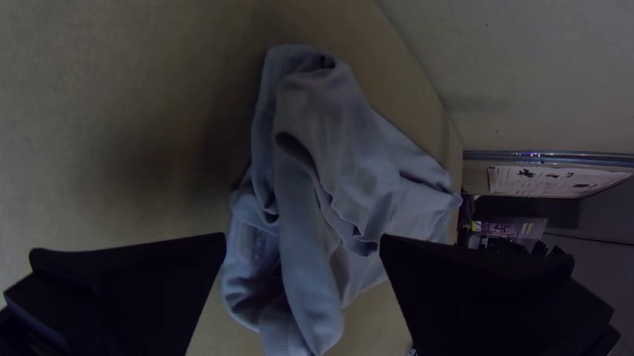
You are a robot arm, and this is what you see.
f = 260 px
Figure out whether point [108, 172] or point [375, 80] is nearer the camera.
point [108, 172]

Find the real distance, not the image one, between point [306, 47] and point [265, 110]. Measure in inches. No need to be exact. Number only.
2

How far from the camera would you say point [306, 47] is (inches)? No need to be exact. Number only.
6

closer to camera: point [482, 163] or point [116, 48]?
point [116, 48]

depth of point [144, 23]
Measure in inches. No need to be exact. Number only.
4

